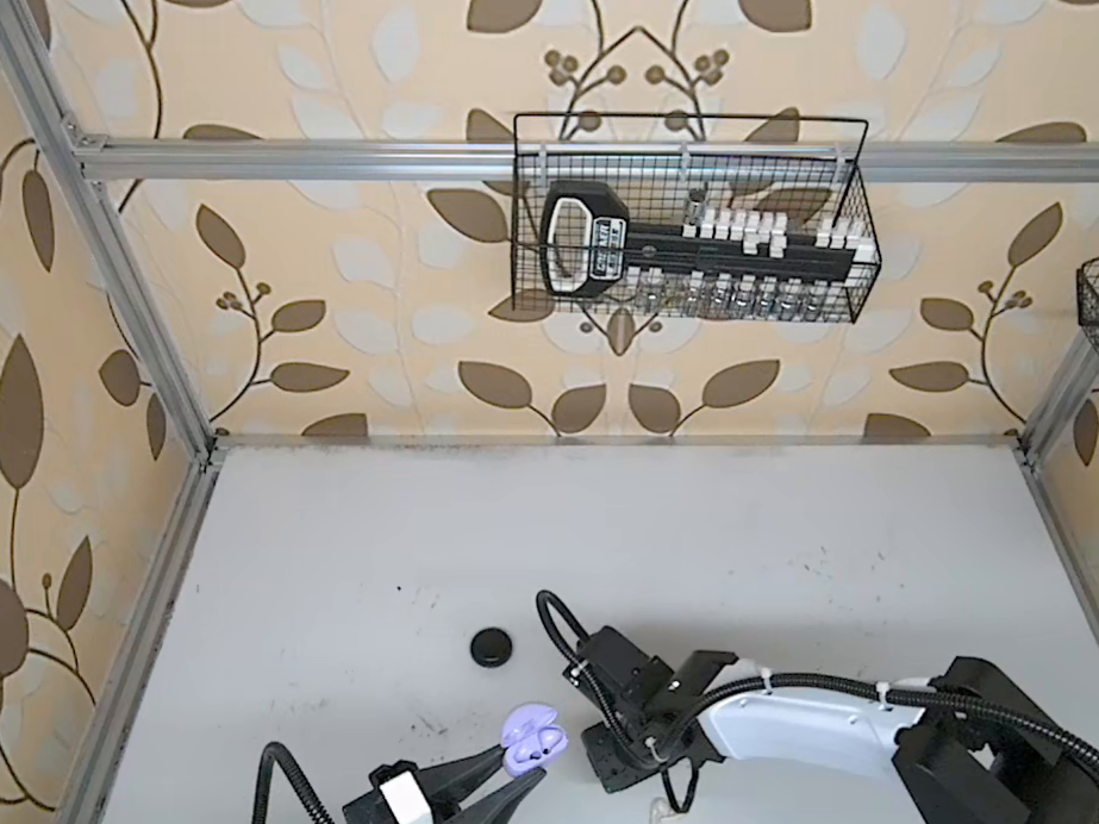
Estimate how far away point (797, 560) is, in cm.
109.4
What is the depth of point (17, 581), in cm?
86.9
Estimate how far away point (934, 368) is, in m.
1.16
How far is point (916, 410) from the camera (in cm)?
122.3
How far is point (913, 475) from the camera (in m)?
1.20
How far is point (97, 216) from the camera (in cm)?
97.8
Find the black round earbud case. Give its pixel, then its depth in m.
(491, 647), 1.010 m
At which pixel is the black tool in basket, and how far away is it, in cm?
(588, 245), 85.3 cm
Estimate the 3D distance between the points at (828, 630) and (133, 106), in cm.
94.8
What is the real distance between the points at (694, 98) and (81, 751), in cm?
97.4
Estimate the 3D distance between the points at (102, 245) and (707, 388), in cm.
76.0
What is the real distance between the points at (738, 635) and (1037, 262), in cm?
56.5
